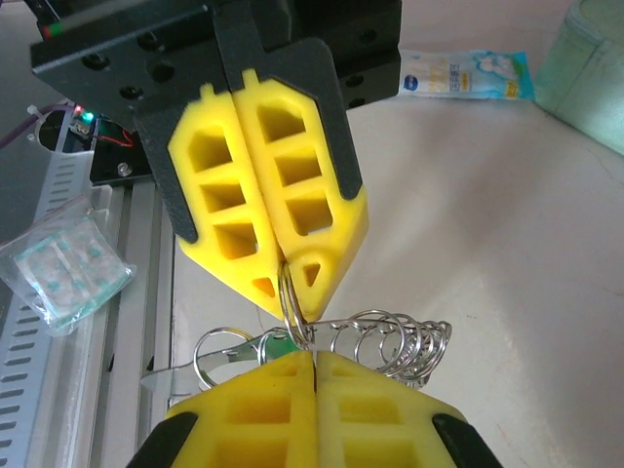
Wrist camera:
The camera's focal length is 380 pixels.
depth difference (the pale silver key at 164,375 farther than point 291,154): 17.9 cm
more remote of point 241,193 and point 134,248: Point 134,248
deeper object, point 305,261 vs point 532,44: Point 532,44
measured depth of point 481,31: 49.3 cm
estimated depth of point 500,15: 51.3 cm
